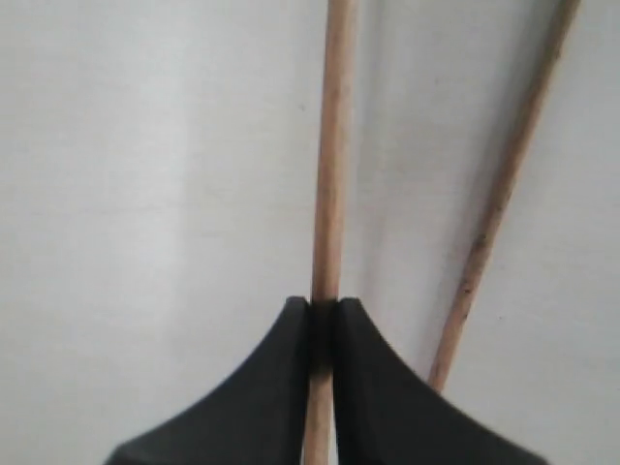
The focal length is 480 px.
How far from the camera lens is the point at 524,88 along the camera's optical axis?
0.167m

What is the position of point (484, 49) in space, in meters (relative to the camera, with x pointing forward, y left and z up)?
(0.163, -0.059, 0.055)

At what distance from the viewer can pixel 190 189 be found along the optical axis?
6.95 inches

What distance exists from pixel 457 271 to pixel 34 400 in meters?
0.187

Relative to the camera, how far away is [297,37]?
0.520ft

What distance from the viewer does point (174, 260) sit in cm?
18.6

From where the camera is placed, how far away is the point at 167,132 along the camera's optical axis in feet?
0.555

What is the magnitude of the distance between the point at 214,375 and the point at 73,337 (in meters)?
0.060

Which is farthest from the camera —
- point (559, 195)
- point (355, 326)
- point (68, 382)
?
point (68, 382)

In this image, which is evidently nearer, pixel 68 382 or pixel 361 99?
pixel 361 99

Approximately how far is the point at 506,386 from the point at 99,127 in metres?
0.191

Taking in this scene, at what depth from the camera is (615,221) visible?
0.184 m

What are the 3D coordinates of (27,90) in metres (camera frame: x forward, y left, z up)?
(0.163, 0.095, 0.042)

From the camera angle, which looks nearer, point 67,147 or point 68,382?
point 67,147

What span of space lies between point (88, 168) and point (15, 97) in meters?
0.032

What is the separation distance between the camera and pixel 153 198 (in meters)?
0.178

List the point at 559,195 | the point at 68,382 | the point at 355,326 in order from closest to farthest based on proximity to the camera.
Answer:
the point at 355,326 → the point at 559,195 → the point at 68,382

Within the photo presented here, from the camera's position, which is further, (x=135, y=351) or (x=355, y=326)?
(x=135, y=351)

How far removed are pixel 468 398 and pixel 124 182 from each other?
0.166 meters

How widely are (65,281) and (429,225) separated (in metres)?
0.144

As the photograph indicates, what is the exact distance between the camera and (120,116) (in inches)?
6.57

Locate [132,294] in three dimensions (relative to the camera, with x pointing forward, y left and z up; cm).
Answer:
(19.1, 7.0, -3.2)

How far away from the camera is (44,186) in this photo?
0.576ft
